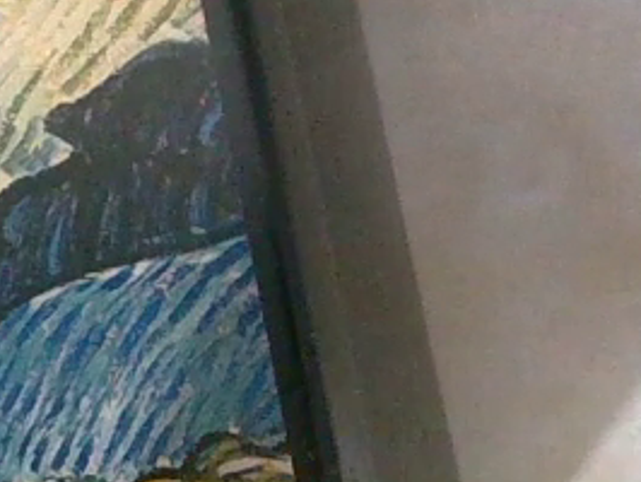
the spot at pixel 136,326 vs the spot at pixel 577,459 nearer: the spot at pixel 136,326
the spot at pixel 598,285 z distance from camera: 0.167 meters
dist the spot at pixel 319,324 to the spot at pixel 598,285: 0.085 meters
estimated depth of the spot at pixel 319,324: 0.095 meters
